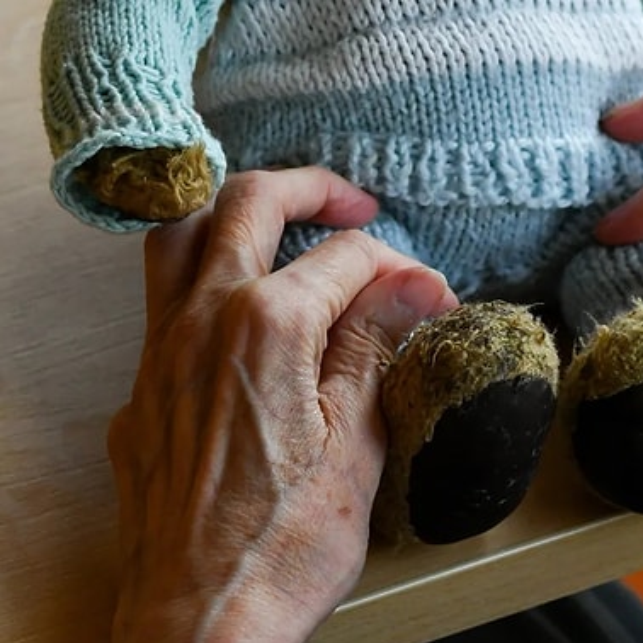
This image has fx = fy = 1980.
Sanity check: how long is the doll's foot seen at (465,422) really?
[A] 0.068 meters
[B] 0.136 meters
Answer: [A] 0.068 meters
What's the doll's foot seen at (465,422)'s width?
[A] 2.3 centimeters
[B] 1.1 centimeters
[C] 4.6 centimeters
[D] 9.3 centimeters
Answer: [C] 4.6 centimeters
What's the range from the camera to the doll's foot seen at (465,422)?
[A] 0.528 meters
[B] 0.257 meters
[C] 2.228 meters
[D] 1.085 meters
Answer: [A] 0.528 meters
